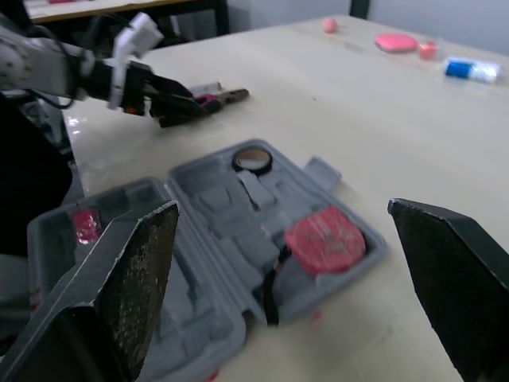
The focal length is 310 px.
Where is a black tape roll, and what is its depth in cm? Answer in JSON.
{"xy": [253, 159], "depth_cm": 34.6}
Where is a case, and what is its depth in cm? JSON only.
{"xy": [228, 239], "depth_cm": 25.2}
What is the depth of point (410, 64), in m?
0.587
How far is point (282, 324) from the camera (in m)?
0.204
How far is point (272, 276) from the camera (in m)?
0.231
